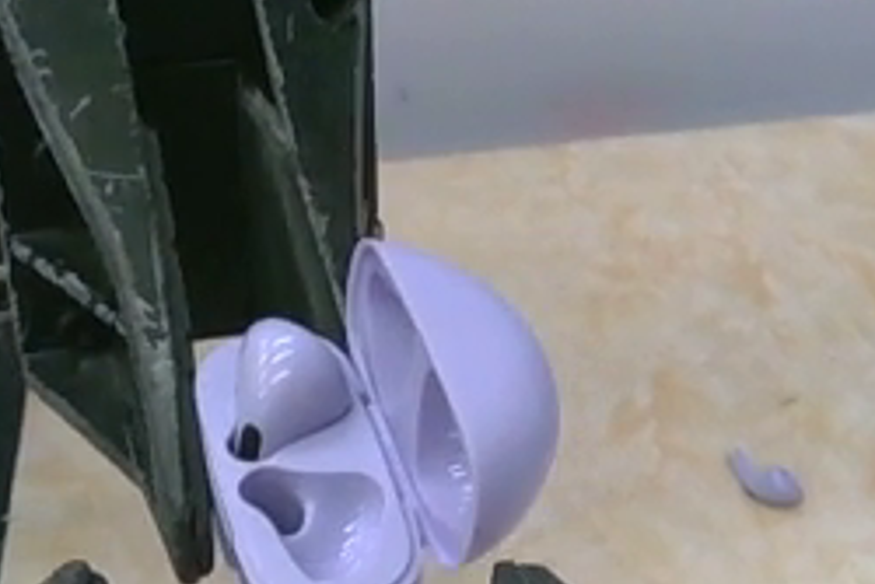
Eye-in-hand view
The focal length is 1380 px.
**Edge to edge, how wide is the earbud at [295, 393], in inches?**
0.5 inches

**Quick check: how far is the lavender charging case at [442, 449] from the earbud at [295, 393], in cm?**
2.2 centimeters

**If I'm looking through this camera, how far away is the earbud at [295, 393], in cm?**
16.4 centimeters

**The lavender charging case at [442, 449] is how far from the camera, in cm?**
15.2 centimeters

